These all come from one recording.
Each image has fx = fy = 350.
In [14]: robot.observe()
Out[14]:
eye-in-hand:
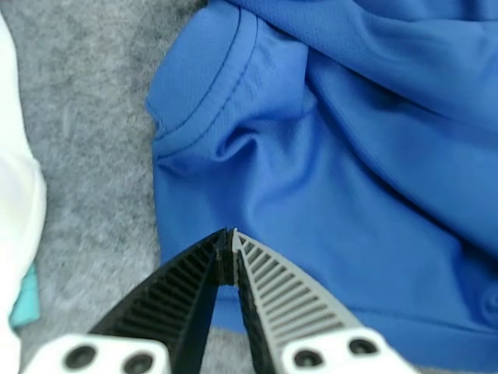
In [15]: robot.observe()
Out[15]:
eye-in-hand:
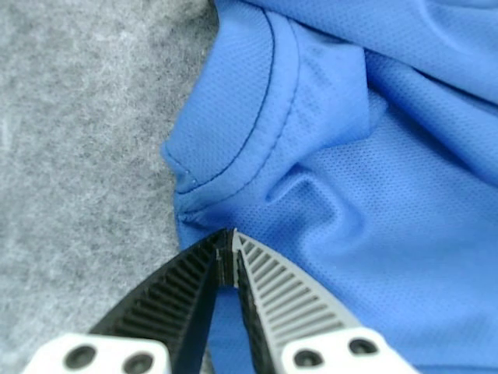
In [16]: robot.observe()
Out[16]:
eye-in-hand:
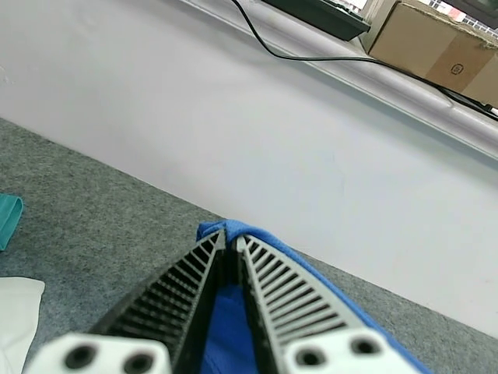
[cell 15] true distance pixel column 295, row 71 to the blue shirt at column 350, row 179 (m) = 0.05
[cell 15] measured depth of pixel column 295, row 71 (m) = 0.12
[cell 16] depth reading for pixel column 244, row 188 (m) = 0.52
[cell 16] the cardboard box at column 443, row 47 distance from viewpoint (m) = 0.37
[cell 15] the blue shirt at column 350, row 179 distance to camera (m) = 0.14
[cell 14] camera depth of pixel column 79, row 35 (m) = 0.15
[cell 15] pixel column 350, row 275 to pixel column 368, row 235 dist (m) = 0.02
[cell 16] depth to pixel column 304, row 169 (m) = 0.48
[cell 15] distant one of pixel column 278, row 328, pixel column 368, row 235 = pixel column 368, row 235
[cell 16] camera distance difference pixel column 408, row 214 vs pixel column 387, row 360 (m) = 0.41
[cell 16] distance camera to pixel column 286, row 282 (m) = 0.10
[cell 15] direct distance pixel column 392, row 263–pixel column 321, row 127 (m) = 0.06
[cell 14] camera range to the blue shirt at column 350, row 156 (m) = 0.14
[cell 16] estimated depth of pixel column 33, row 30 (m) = 0.46
